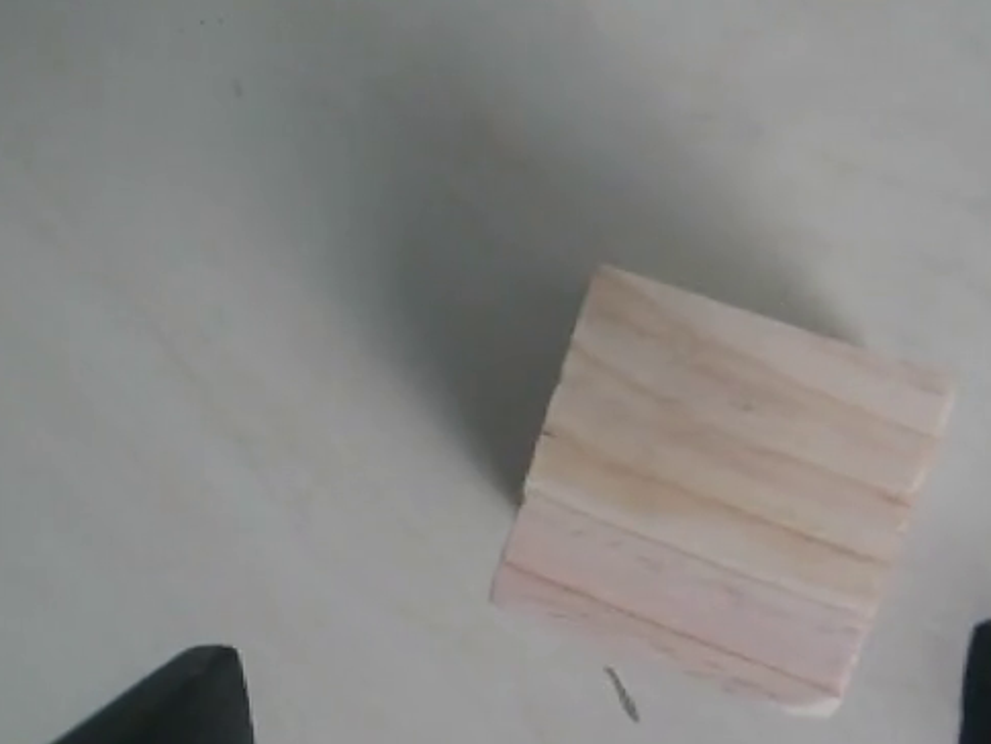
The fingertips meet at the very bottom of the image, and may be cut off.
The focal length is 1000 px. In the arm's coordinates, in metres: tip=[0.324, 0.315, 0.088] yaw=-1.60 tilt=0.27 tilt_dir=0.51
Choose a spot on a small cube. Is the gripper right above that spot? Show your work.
Small cube: at (730, 458)
Where the gripper would land: (635, 596)
Error right in the image ≈ 0.015 m
Error up in the image ≈ 0.023 m
Image right, in the arm's axes = (cos(yaw), sin(yaw)) = (cos(-1.60), sin(-1.60)) = (-0.029, -1.000)
Image up, in the arm's axes = (-sin(yaw), cos(yaw)) = (1.000, -0.029)
Move = error right × image right + error up × image up = 0.015 × (-0.029, -1.000) + 0.023 × (1.000, -0.029) = (0.023, -0.016) m
New position = tip + move = (0.324, 0.315) + (0.023, -0.016) = (0.347, 0.299) m
Length of the move = √(0.023² + (-0.016)²) = 0.028 m
Lined up (within 0.02 m)? 0.028 ≥ 0.02, so no
